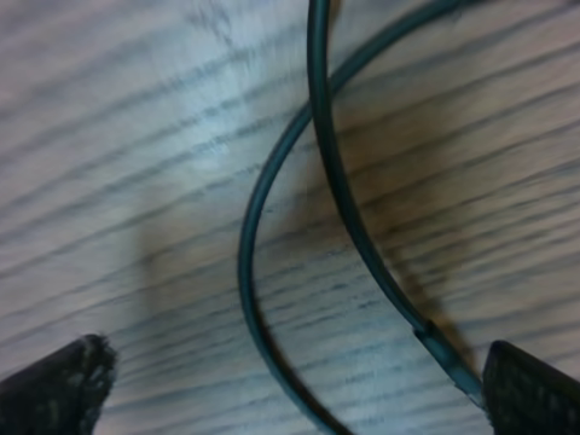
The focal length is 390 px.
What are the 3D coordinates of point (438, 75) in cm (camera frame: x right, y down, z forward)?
(4.0, -3.9, 10.5)

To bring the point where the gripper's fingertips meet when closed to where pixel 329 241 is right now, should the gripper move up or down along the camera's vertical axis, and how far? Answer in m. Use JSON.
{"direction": "up", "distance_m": 0.027}

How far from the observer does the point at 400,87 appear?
4.16 inches

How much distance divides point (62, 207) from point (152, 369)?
0.058 metres

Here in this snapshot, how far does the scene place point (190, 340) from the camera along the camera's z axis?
126mm

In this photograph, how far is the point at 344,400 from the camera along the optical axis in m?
0.130

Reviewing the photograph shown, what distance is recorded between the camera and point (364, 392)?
129 mm

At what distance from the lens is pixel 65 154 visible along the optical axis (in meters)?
0.113

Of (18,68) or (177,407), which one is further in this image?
(177,407)

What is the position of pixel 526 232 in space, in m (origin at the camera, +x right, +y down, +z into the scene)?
(0.071, 0.005, 0.114)

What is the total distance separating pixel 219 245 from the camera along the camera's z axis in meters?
0.118

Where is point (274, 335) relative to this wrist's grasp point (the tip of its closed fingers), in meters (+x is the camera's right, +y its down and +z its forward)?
(-0.008, 0.003, 0.030)

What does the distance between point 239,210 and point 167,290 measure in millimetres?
34

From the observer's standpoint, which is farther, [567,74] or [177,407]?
[177,407]

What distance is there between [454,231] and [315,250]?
0.137 feet

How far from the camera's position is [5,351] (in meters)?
0.129

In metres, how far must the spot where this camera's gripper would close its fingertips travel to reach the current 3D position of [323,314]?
0.029

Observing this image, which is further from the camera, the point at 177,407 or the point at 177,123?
the point at 177,407

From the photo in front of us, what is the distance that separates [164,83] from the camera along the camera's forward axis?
107 millimetres

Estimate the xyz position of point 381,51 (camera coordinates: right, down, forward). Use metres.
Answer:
(0.024, -0.044, 0.103)

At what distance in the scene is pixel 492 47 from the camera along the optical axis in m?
0.102

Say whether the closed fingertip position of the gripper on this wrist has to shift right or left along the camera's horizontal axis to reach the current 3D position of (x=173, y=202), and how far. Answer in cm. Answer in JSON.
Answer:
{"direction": "left", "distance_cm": 3.7}

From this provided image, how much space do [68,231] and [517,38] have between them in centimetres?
13.8

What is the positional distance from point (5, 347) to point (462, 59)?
0.164 m

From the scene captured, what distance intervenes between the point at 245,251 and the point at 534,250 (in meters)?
0.087
